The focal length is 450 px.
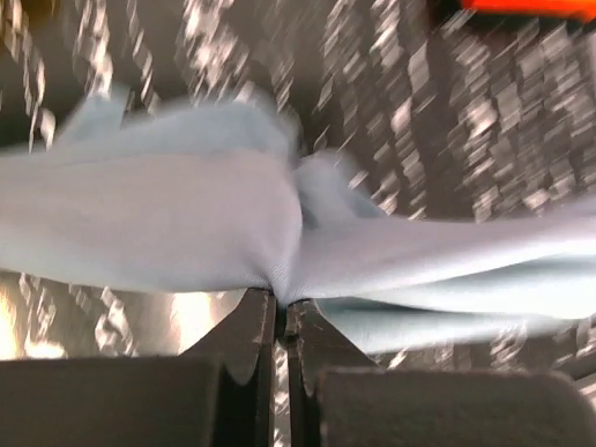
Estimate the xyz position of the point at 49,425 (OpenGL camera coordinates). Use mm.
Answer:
(-17, -14, -31)

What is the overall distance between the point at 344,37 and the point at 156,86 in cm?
22.2

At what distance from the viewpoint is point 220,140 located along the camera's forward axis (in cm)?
37.7

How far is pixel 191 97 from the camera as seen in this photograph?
435 millimetres

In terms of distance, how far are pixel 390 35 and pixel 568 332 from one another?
0.478 m

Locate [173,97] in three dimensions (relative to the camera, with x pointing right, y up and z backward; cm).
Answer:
(-11.9, 12.0, -42.8)

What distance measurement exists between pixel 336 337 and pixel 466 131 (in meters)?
0.547

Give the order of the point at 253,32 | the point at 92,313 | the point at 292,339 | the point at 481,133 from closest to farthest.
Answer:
the point at 292,339
the point at 92,313
the point at 253,32
the point at 481,133

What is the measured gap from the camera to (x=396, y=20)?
21.32 inches

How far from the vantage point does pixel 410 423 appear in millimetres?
31

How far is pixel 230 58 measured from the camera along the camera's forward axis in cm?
45.3

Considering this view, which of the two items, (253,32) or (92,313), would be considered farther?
(253,32)

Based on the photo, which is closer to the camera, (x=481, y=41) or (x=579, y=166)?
(x=481, y=41)

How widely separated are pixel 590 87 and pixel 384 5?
0.376m

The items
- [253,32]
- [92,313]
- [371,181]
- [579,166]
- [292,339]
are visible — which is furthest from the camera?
[579,166]

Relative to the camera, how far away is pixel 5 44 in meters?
0.372

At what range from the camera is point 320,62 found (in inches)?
19.53

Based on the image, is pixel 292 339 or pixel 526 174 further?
pixel 526 174

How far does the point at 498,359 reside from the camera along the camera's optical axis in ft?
1.911

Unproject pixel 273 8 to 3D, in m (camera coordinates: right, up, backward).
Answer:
(-0.026, 0.228, -0.475)

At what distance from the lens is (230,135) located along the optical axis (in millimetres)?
384

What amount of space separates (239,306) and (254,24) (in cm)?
42.5

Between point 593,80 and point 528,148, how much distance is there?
186 mm
